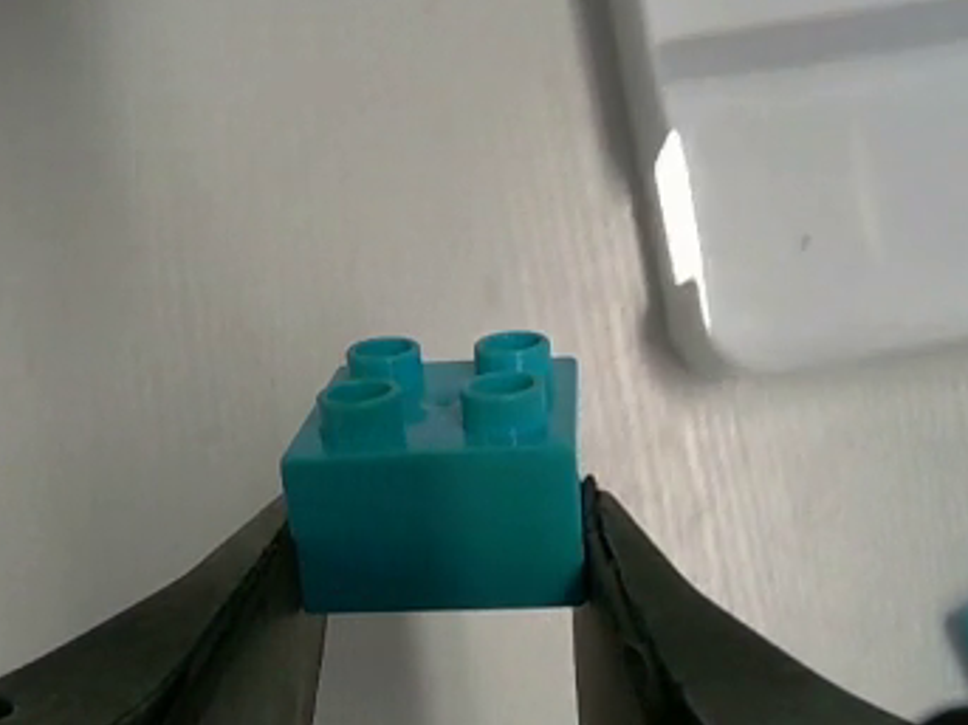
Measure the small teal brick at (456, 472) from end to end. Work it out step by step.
Physical span ≈ 3.2 cm
Opposite edges: (283, 478), (576, 468)
Apparent span = sqrt((576 - 283)^2 + (478 - 468)^2) = 293 px
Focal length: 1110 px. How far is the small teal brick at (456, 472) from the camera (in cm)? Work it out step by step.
Depth = focal length * physical span / apparent span = 1110 * 3.2 / 293 = 12.1 cm
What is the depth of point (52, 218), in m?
0.28
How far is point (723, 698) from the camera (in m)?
0.08
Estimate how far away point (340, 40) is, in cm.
28.5
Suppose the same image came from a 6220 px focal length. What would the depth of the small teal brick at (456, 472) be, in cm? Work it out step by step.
Depth = focal length * physical span / apparent span = 6220 * 3.2 / 293 = 67.9 cm
